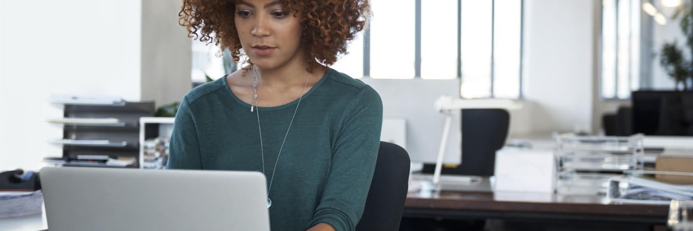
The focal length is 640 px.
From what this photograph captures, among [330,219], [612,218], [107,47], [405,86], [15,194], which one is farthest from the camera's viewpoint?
[107,47]

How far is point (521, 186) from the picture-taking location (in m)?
2.33

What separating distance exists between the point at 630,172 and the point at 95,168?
1.90m

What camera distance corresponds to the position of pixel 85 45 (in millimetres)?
2961

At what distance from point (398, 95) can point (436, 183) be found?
0.37 m

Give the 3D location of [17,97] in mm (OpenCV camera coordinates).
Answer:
(-1539, -85, 3006)

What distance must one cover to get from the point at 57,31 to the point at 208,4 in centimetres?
184

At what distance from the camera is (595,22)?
7.82m

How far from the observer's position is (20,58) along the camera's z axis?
117 inches

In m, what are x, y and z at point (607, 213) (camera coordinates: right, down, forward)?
(0.81, 0.31, 2.01)

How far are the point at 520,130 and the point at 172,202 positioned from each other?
671 cm

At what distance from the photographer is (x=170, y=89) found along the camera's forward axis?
3.16m

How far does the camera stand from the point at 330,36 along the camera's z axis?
53.3 inches

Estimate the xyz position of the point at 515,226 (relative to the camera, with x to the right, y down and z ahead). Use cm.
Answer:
(55, 36, 210)

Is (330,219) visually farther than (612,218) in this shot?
No

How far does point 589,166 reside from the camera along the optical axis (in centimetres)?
235

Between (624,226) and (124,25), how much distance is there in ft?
7.24

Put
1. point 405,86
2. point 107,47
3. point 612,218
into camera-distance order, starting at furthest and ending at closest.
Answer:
point 107,47 → point 405,86 → point 612,218

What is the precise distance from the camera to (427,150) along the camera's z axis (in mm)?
2516

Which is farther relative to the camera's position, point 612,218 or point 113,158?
point 113,158

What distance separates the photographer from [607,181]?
7.53 feet

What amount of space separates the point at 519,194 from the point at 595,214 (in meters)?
0.28

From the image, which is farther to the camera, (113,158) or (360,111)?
(113,158)
